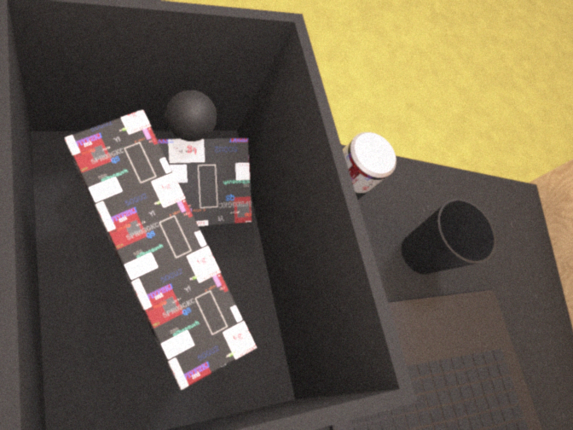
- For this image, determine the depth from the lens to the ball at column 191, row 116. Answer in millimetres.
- 498 mm
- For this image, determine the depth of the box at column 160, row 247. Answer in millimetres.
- 359 mm
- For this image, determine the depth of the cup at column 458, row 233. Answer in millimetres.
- 707 mm
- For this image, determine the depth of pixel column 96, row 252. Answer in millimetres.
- 548 mm
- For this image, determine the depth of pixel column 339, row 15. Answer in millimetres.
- 1913 mm
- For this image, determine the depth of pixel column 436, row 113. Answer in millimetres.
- 1898 mm
